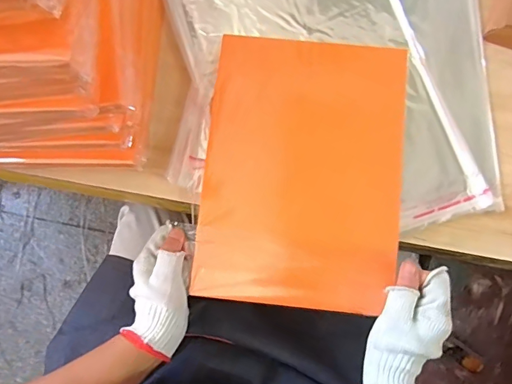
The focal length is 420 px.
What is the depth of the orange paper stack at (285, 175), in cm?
46.6
